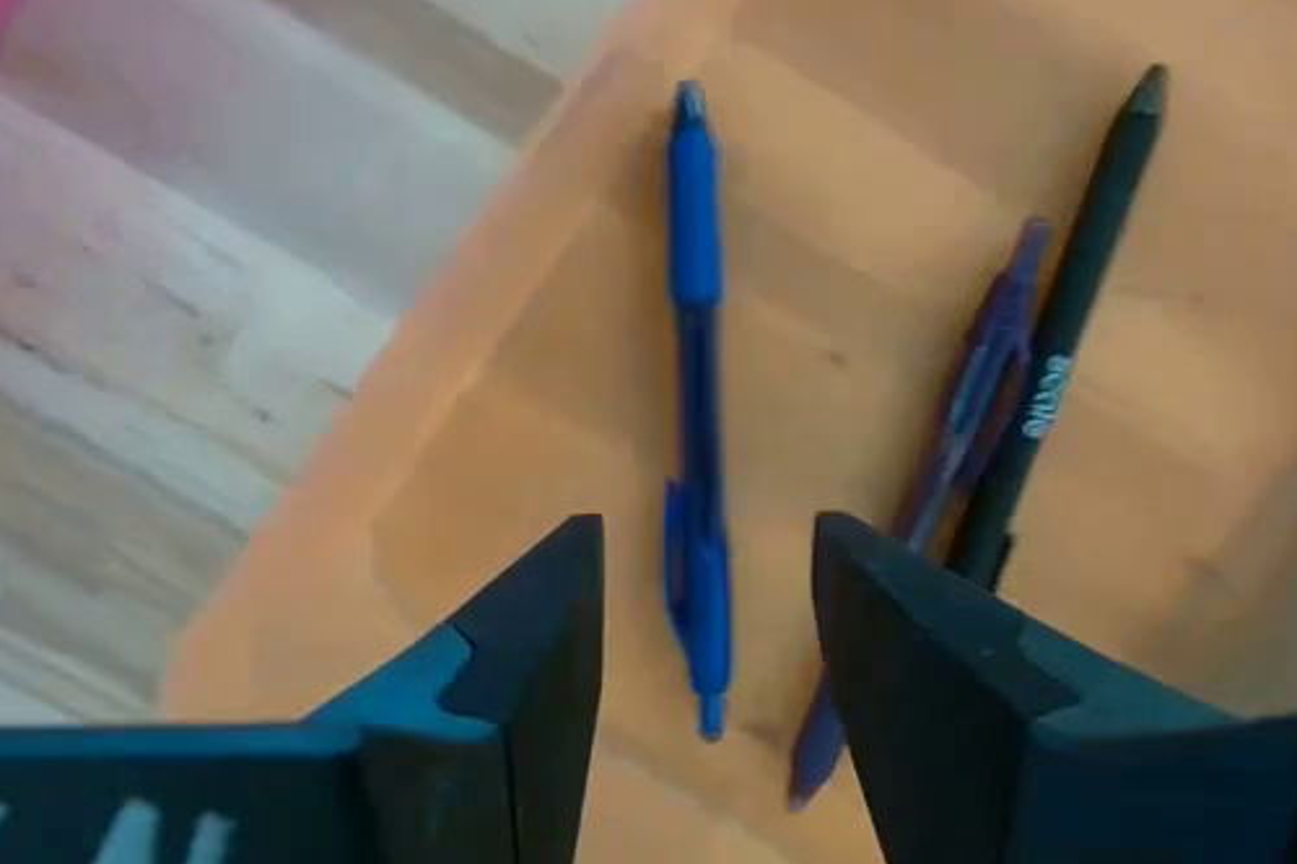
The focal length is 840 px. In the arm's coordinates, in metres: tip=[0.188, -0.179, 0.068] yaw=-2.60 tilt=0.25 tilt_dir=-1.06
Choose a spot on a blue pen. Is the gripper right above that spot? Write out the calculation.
Blue pen: pixel (693, 507)
Where the gripper would land: (686, 450)
Offset right in the image ~ 0.002 m
Offset up in the image ~ -0.013 m
Image right, in the arm's axes = (cos(yaw), sin(yaw)) = (cos(-2.60), sin(-2.60)) = (-0.857, -0.516)
Image up, in the arm's axes = (-sin(yaw), cos(yaw)) = (0.516, -0.857)
Move = offset right * image right + offset up * image up = 0.002 * (-0.857, -0.516) + (-0.013) * (0.516, -0.857) = (-0.008, 0.010) m
Goal = tip + move = (0.188, -0.179) + (-0.008, 0.010) = (0.180, -0.169) m
Distance to move = sqrt((-0.008)**2 + 0.010**2) = 0.013 m
Lined up (within 0.02 m)? 0.013 < 0.02, so yes
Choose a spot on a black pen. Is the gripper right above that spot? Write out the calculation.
Black pen: pixel (981, 540)
Where the gripper would land: (686, 450)
Offset right in the image ~ 0.066 m
Offset up in the image ~ -0.020 m
Image right, in the arm's axes = (cos(yaw), sin(yaw)) = (cos(-2.60), sin(-2.60)) = (-0.857, -0.516)
Image up, in the arm's axes = (-sin(yaw), cos(yaw)) = (0.516, -0.857)
Move = offset right * image right + offset up * image up = 0.066 * (-0.857, -0.516) + (-0.020) * (0.516, -0.857) = (-0.067, -0.017) m
Goal = tip + move = (0.188, -0.179) + (-0.067, -0.017) = (0.121, -0.196) m
Distance to move = sqrt((-0.067)**2 + (-0.017)**2) = 0.069 m
Lined up (within 0.02 m)? 0.069 >= 0.02, so no
